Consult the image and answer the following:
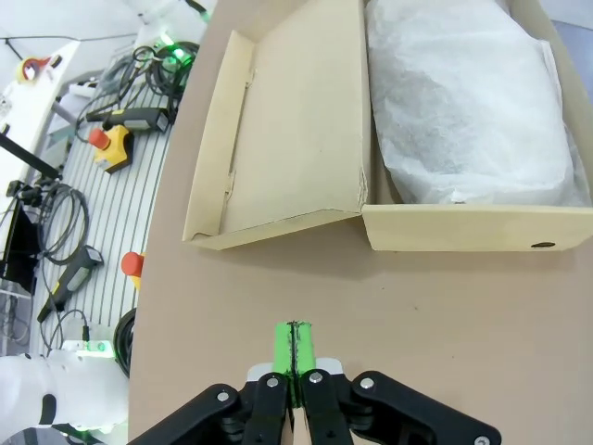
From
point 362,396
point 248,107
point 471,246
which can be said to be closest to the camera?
point 362,396

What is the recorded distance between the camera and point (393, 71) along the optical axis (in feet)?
1.002

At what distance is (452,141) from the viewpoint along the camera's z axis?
0.839 ft

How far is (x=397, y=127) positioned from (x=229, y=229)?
0.215 meters

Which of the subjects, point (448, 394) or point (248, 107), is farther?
point (248, 107)

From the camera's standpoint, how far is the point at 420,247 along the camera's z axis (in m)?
0.303

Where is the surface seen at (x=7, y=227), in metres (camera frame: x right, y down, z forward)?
(-0.769, -0.005, 0.667)

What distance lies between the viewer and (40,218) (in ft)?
2.431

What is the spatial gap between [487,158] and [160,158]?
1.995ft

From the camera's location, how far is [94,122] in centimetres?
76.3

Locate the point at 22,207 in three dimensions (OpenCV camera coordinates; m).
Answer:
(-0.747, -0.061, 0.709)

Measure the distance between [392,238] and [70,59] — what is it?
1.096 m

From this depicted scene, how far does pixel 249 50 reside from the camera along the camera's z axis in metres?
0.471

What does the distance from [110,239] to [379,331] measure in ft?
1.877

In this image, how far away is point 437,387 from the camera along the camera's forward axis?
278mm

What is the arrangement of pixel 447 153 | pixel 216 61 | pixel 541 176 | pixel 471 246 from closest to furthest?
pixel 541 176, pixel 447 153, pixel 471 246, pixel 216 61

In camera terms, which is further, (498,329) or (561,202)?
(498,329)

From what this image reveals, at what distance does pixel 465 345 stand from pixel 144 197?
24.04 inches

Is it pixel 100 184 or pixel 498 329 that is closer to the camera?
pixel 498 329

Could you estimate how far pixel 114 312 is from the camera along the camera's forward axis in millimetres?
575

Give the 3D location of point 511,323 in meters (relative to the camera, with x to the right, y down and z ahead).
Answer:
(0.211, 0.091, 0.274)

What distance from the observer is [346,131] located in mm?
259

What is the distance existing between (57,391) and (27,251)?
530mm
